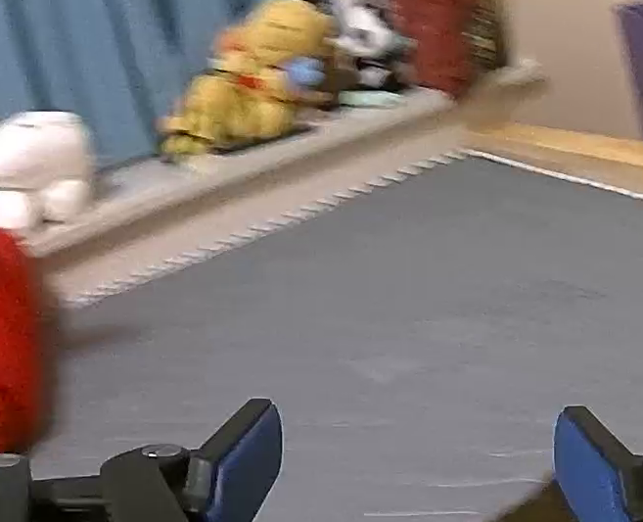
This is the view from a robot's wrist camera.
Can you tell if the spot at column 87, row 230 is closer to the camera than the spot at column 177, row 477? Answer: no
What's the depth to the spot at column 472, row 11? Answer in metres. Round it. Answer: 1.3
For this image, is the spot at column 260, row 366 less than 0.4 metres away from the camera? Answer: no
how far away is the spot at column 597, row 105 from the camera in this shot
Answer in metres. Round it. Answer: 1.4
please estimate depth for the spot at column 201, row 96
Answer in metres. Round it. Answer: 1.5
Say whether the spot at column 244, row 122 is located less than 3 metres from the camera that shot this. Answer: yes
